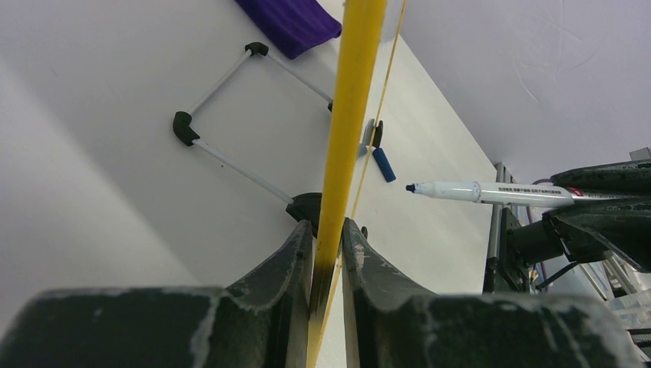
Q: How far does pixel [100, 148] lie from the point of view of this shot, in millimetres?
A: 189 millimeters.
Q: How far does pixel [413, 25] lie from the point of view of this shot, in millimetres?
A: 762 millimeters.
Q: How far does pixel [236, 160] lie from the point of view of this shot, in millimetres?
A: 252 millimeters.
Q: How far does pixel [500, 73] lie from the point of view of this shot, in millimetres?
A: 731 millimeters.
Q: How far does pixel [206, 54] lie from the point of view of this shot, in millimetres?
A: 282 millimeters.
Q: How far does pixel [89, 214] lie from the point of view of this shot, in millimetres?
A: 170 millimeters.
